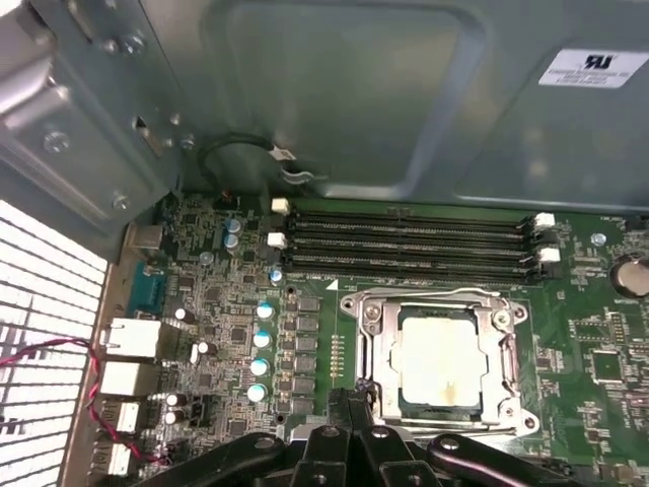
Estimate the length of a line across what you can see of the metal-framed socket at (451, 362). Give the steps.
True size: about 8.3 cm
Opposite edges: (357, 362), (517, 362)
Apparent size = 517 - 357 = 160 px
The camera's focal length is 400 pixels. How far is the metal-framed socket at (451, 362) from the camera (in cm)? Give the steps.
Distance = focal length * true size / apparent size = 400 * 8.3 / 160 = 20.8 cm
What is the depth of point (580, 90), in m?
0.149
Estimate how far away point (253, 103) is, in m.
0.169
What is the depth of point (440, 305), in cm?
21.7
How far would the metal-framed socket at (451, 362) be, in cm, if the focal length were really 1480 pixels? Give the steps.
Distance = focal length * true size / apparent size = 1480 * 8.3 / 160 = 76.8 cm
